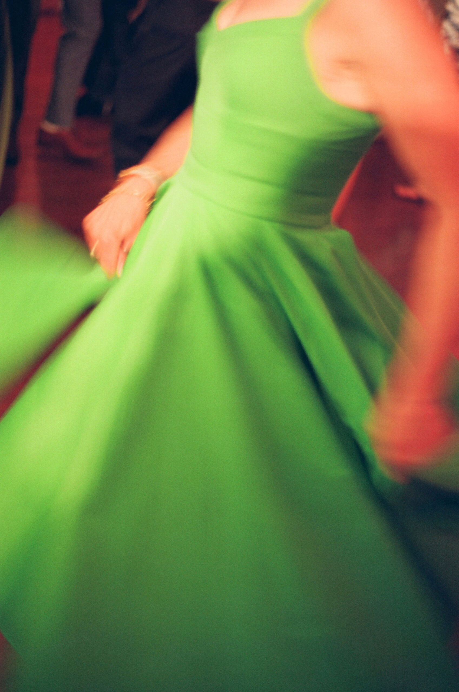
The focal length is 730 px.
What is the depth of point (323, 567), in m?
0.874
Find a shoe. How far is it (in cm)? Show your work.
Pixel: (69, 145)
Endpoints: (38, 133), (100, 156)
Size in pixels = sqrt((100 - 38)**2 + (156 - 133)**2) = 66 px
Real size ~ 24.0 cm
Depth = focal length * real size / size in pixels = 730 * 24.0 / 66 = 265.5 cm
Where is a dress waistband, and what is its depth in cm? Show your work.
Pixel: (256, 196)
Endpoints: (178, 173), (329, 219)
Size in pixels = sqrt((329 - 178)**2 + (219 - 173)**2) = 158 px
Real size ~ 22.1 cm
Depth = focal length * real size / size in pixels = 730 * 22.1 / 158 = 102.1 cm
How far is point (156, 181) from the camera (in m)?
1.159
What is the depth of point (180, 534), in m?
0.881
